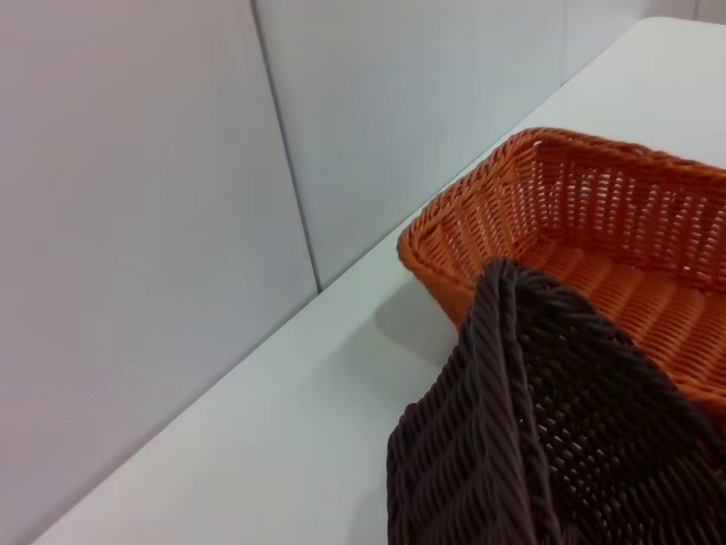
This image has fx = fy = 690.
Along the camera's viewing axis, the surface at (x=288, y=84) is 48.6 centimeters out.
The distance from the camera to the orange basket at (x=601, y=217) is 58.7 centimeters.
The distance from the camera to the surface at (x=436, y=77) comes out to 63.0 centimeters.
